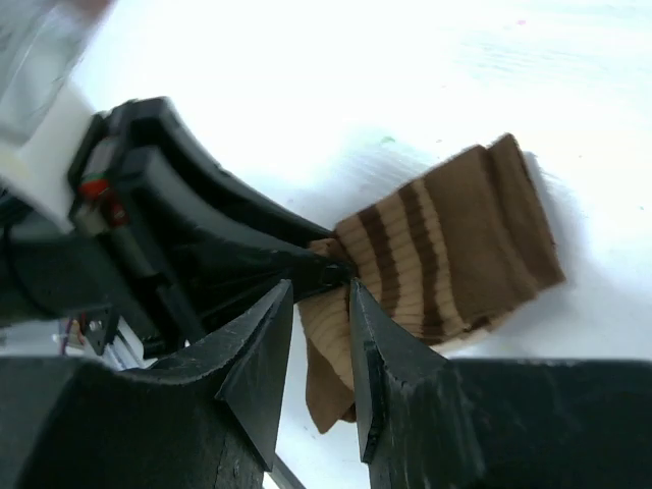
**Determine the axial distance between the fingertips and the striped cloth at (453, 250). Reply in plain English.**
Around 3 cm forward.

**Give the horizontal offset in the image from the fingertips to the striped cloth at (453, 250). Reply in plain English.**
Around 6 cm to the right.

